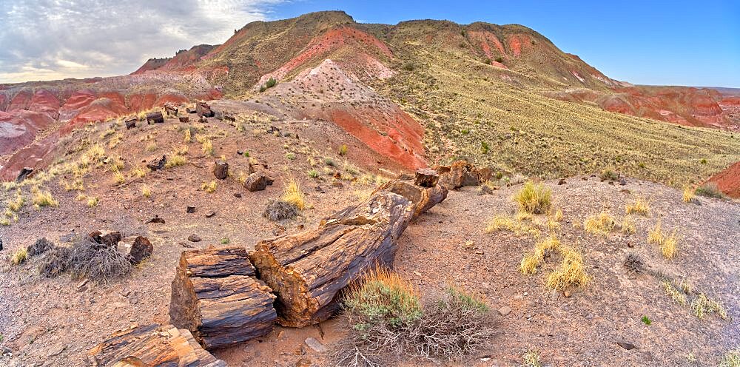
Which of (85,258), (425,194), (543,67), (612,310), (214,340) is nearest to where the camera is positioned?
(214,340)

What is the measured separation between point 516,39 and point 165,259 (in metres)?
74.3

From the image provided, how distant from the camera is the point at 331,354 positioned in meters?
4.79

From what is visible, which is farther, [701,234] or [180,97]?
[180,97]

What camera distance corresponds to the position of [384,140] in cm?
2411

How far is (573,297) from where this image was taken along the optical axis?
19.0 ft

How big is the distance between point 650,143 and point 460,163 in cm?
2349

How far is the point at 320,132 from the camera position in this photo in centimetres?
1947

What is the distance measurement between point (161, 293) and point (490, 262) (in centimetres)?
556

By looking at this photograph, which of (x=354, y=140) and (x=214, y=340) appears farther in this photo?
(x=354, y=140)

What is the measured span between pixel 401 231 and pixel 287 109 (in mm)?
16971

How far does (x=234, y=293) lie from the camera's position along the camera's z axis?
4.88 meters

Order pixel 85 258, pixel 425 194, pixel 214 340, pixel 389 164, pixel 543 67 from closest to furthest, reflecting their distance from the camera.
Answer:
pixel 214 340 → pixel 85 258 → pixel 425 194 → pixel 389 164 → pixel 543 67

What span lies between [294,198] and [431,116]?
23433mm

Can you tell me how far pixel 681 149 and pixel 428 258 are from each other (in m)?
29.6

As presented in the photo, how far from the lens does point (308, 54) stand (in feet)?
169

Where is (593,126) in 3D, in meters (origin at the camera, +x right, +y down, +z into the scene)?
(18.47, -4.67, 32.12)

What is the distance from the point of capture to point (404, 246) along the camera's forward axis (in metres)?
7.98

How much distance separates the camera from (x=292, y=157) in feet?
48.1

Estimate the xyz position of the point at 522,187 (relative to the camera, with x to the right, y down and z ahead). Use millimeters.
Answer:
(4738, 127, 12133)

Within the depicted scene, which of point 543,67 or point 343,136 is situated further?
point 543,67

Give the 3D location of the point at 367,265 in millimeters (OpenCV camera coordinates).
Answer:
(-40, 1255, 5977)

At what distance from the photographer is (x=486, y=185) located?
12.9m
